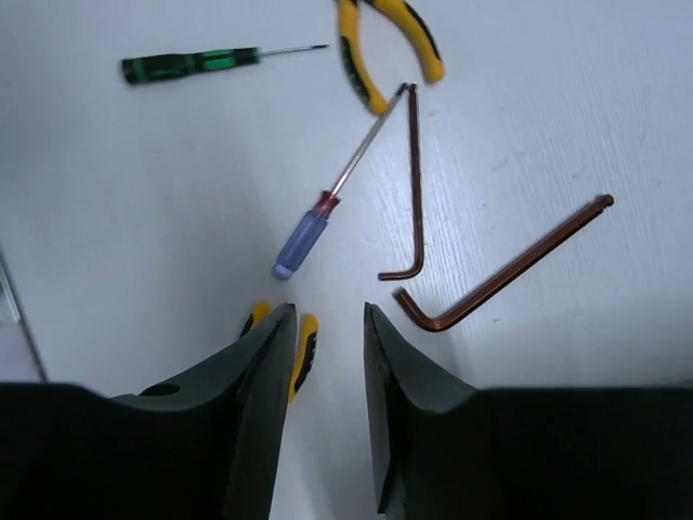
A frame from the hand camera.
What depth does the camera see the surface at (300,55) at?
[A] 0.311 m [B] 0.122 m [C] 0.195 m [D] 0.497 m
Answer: A
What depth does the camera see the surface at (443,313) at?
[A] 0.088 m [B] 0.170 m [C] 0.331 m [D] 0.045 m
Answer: C
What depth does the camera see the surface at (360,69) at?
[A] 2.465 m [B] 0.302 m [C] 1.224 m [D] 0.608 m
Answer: B
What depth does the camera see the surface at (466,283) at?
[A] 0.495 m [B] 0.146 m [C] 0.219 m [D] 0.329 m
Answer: D
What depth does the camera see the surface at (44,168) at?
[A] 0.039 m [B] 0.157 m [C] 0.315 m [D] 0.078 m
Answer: C
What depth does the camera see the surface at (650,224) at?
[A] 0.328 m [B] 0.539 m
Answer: A
